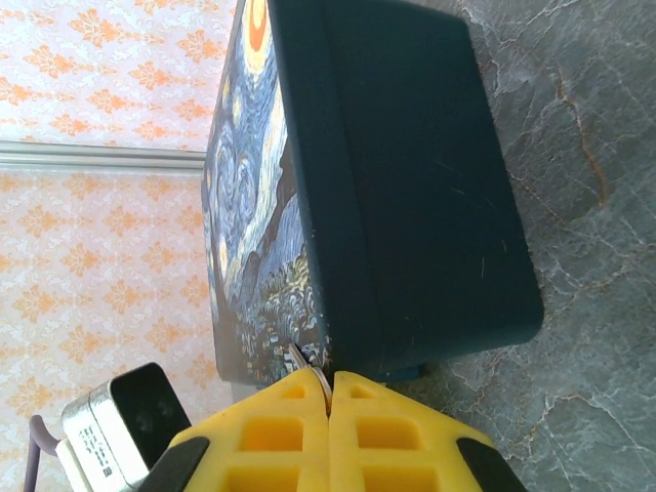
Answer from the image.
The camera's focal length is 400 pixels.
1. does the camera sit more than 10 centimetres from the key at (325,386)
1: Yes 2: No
2
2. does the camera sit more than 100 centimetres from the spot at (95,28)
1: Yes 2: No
2
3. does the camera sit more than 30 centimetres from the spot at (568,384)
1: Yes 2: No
2
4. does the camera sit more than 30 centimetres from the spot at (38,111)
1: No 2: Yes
2
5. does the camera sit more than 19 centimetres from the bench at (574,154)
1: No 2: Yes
1
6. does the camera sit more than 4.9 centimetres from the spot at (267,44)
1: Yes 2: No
1
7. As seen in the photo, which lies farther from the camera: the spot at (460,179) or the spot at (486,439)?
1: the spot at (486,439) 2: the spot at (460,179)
2
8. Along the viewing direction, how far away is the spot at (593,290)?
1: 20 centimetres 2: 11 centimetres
2
